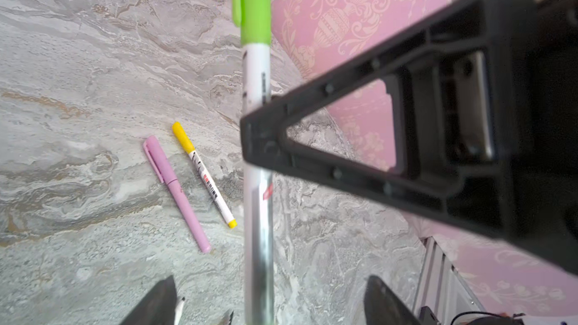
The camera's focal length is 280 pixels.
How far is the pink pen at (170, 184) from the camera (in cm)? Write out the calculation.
Physical size ≈ 13.5 cm
Edge pixels: (147, 138), (204, 252)
Size in the image = √((204 − 147)² + (252 − 138)²) = 127 px
Depth = focal length × physical size ÷ size in the image = 280 × 13.5 ÷ 127 = 29.8 cm
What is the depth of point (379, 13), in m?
0.649
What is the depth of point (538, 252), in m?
0.069
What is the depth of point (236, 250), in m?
0.325
